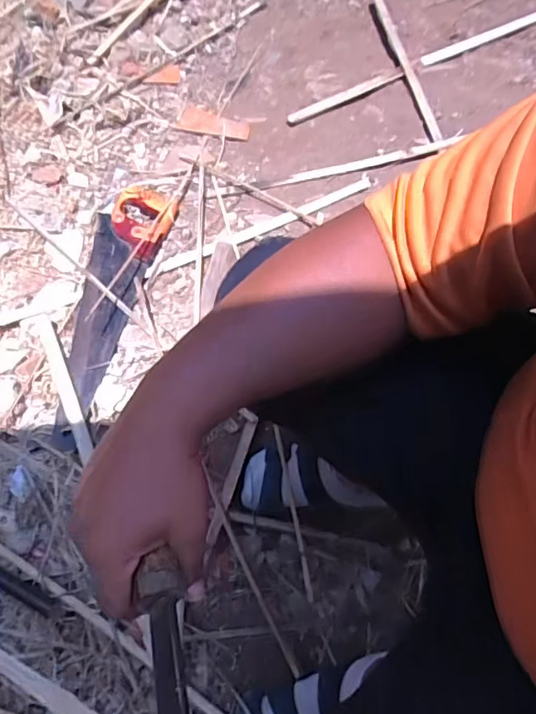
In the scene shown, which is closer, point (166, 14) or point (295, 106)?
point (295, 106)

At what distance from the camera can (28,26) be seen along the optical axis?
1222 mm

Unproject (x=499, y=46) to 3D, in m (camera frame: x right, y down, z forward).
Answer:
(0.535, -0.718, 1.196)

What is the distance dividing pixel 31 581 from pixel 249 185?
779 millimetres

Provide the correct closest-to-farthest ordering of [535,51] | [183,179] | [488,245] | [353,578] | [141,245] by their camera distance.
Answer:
[488,245] → [353,578] → [141,245] → [183,179] → [535,51]

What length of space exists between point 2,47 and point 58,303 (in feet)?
2.321

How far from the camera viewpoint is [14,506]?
0.811 metres

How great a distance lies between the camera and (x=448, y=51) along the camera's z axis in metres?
1.187

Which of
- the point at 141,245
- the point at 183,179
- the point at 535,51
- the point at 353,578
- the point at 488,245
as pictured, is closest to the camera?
the point at 488,245

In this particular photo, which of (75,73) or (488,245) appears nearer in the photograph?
(488,245)

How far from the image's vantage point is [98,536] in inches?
13.03

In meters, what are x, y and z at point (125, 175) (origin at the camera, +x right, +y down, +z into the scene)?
(-0.287, -0.367, 1.069)

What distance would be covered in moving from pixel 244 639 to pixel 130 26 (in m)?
1.293

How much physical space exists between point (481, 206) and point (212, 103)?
38.76 inches

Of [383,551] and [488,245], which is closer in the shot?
[488,245]

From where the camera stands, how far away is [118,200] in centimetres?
101.0

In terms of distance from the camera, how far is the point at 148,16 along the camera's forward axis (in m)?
1.255

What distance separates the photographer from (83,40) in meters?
1.181

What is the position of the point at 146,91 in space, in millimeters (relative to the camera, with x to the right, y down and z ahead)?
(-266, -581, 1148)

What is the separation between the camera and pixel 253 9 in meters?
1.284

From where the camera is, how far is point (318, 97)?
1128mm

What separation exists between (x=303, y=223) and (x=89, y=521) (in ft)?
2.535
